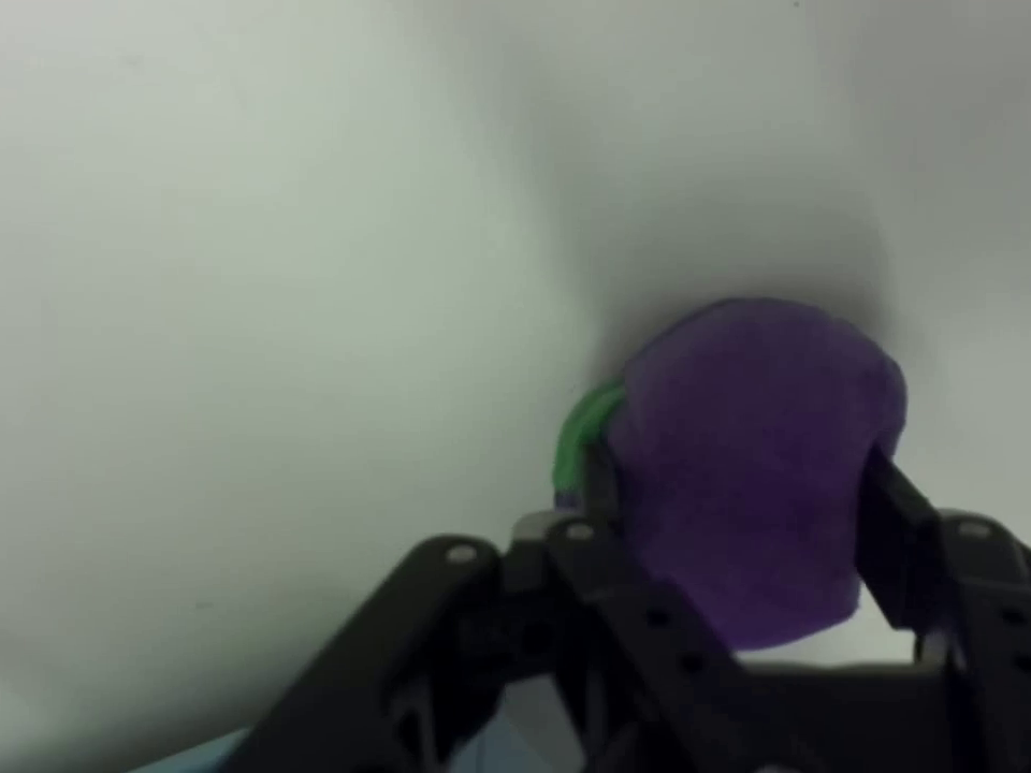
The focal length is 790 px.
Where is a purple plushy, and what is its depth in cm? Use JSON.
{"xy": [761, 451], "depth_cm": 15.5}
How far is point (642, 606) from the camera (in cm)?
9.9
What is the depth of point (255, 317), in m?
0.184
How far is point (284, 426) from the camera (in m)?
0.199
